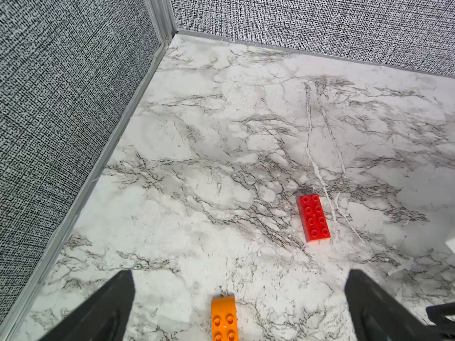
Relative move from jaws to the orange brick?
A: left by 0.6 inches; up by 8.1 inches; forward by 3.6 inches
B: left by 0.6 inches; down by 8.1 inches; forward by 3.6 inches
B
